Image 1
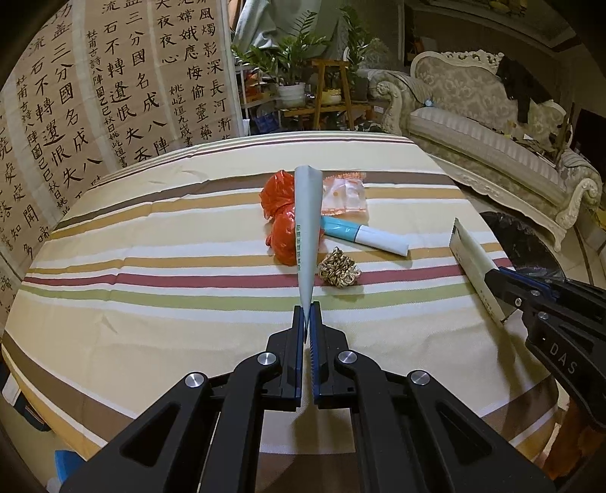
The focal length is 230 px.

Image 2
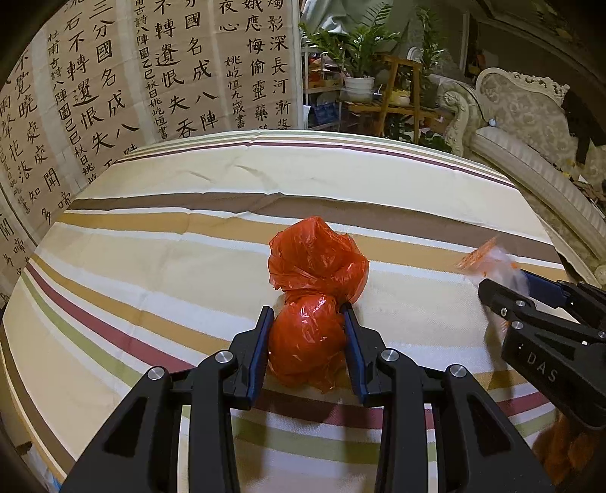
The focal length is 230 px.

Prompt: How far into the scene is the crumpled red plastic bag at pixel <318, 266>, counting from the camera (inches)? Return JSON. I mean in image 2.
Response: {"answer_in": 4.2}

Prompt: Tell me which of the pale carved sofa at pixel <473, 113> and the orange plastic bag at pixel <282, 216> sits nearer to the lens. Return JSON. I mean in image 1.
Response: {"answer": "orange plastic bag"}

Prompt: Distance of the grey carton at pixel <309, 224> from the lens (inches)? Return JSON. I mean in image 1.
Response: {"answer_in": 4.9}

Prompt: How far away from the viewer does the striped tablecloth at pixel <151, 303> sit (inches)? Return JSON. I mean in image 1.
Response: {"answer_in": 6.4}

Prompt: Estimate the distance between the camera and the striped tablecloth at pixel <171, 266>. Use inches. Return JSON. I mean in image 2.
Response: {"answer_in": 6.3}

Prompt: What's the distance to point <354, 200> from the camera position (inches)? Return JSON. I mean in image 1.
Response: {"answer_in": 8.7}

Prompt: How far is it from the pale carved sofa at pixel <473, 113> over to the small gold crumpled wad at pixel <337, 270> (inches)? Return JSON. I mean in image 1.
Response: {"answer_in": 83.9}

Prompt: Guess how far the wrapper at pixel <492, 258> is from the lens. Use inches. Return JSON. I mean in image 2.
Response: {"answer_in": 6.2}

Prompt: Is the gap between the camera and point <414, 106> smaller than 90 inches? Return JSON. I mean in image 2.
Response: {"answer": true}

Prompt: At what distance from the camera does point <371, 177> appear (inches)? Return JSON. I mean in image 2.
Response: {"answer_in": 9.1}

